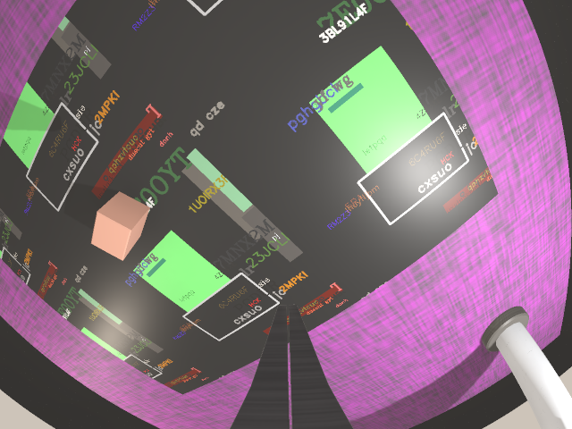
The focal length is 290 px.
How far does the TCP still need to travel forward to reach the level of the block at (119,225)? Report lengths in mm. For the fingertips to be even with the block at (119,225), the arm must advance 99 millimeters.
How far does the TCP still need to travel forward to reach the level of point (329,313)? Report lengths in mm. For the fingertips to be even with point (329,313), the arm must advance 147 millimeters.
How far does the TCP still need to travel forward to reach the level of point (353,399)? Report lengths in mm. For the fingertips to be even with point (353,399), the arm must advance 149 millimeters.
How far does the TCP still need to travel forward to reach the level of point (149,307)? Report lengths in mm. For the fingertips to be even with point (149,307), the arm must advance 142 millimeters.
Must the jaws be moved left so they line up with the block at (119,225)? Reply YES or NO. YES
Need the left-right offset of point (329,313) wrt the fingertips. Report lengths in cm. The sideways correction needed to align the end effector with point (329,313) is 5.0 centimeters right.
